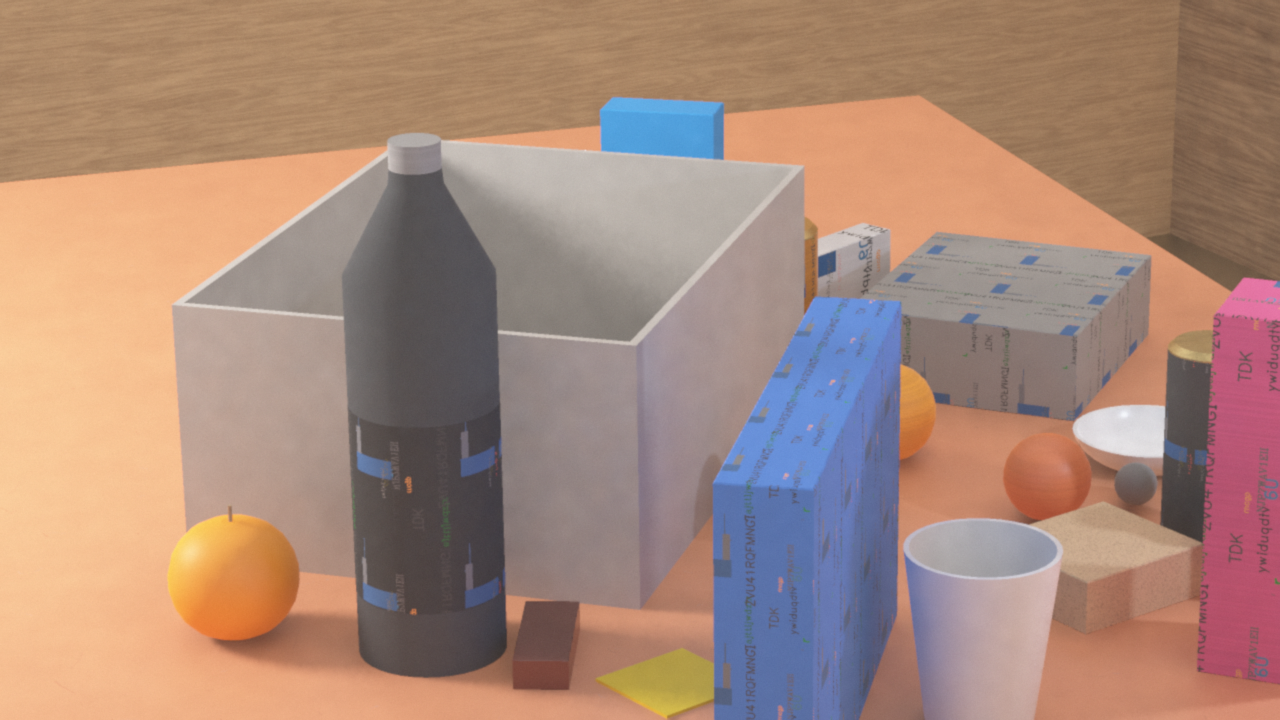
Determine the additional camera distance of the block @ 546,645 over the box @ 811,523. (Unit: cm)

Roughly 26 cm.

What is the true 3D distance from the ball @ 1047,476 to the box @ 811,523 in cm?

It's about 48 cm.

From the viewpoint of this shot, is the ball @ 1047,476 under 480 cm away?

Yes.

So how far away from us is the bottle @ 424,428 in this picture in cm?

183 cm or so.

